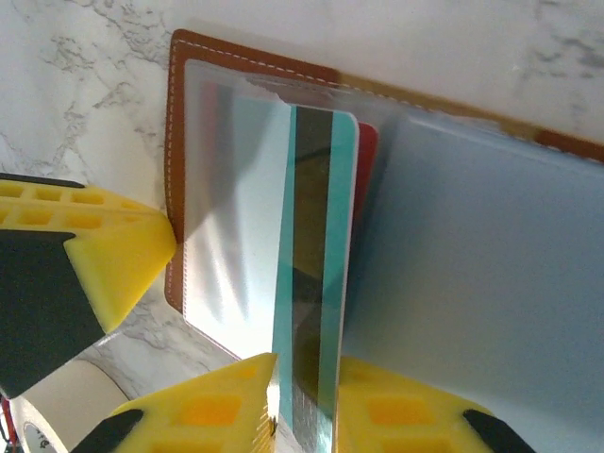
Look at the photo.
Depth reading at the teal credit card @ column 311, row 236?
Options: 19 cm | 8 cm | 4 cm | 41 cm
8 cm
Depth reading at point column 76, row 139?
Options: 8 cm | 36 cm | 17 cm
17 cm
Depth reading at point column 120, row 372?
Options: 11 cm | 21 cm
21 cm
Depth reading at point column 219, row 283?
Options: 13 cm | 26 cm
13 cm
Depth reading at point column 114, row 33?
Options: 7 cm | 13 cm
13 cm
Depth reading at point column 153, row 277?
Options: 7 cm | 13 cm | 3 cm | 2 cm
13 cm
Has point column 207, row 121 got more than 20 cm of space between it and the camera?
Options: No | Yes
No
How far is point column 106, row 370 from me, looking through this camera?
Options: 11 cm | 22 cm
22 cm
